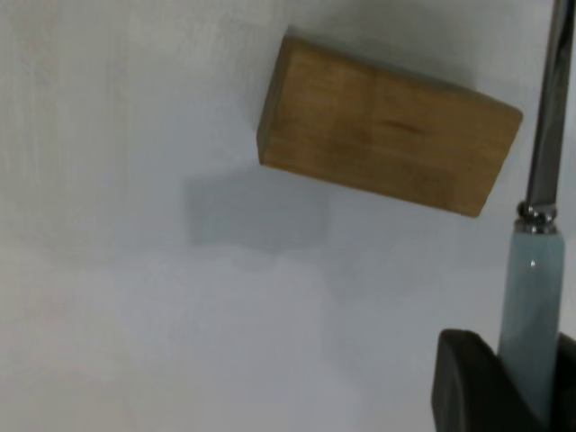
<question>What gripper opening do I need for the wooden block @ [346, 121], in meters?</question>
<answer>Measured across, the wooden block @ [346, 121] comes to 0.032m.</answer>
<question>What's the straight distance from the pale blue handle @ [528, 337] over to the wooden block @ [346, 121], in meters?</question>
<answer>The pale blue handle @ [528, 337] and the wooden block @ [346, 121] sit about 0.069m from each other.</answer>
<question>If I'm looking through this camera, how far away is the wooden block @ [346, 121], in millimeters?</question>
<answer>The distance from the camera to the wooden block @ [346, 121] is 145mm.</answer>
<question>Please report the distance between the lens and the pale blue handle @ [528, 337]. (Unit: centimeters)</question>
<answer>The distance between the lens and the pale blue handle @ [528, 337] is 10.7cm.</answer>
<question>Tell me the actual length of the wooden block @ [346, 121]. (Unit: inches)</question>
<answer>The longest visible dimension of the wooden block @ [346, 121] is 2.7in.</answer>
